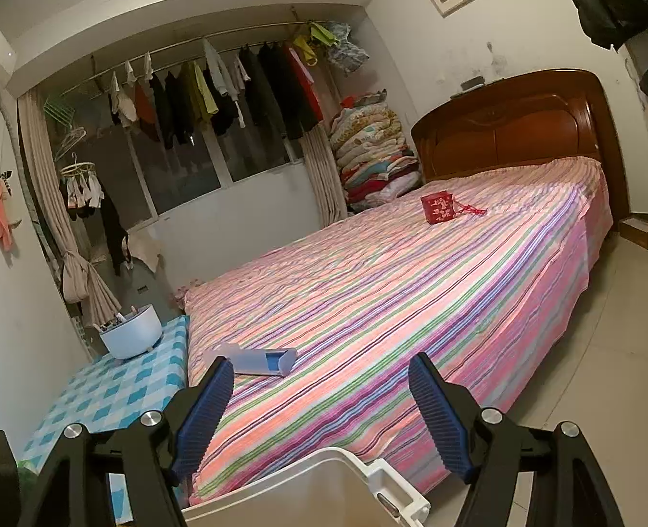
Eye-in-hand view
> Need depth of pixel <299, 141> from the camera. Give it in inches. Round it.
approx. 115in
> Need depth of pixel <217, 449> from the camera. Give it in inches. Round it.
approx. 12in
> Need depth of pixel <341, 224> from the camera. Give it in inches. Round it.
approx. 67in
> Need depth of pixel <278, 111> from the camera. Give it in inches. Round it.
approx. 87in
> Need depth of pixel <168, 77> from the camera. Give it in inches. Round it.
approx. 73in
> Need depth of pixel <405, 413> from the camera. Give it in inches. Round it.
approx. 15in
